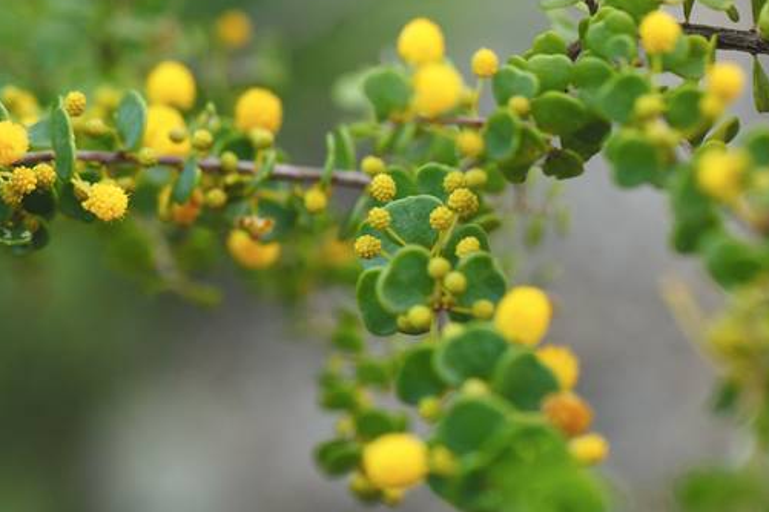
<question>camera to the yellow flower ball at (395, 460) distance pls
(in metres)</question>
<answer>0.198</answer>
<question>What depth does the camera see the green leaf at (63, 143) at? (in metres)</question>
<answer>0.234</answer>
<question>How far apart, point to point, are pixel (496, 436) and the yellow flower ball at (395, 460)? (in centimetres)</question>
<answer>1.2</answer>
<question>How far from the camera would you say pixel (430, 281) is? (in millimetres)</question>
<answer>225</answer>
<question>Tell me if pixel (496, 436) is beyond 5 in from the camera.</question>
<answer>Yes.</answer>
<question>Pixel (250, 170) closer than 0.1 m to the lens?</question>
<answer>No.</answer>
